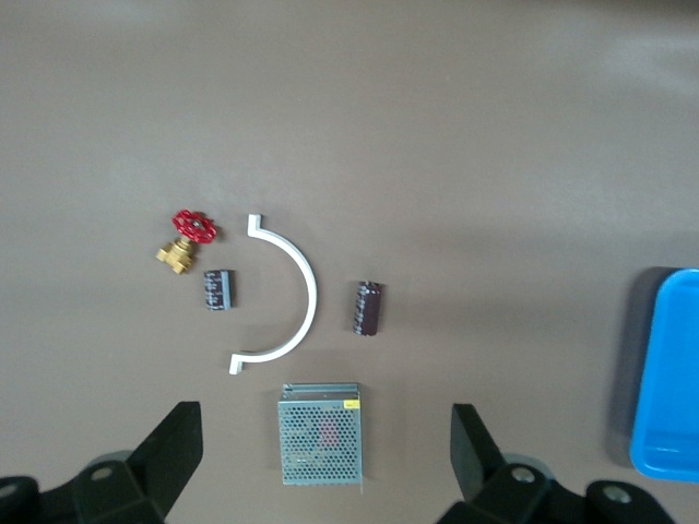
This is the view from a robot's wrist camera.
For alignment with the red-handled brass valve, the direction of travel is left.
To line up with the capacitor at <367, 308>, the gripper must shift right.
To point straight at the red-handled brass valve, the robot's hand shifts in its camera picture up.
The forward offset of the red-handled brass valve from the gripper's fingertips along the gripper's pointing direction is 13 in.
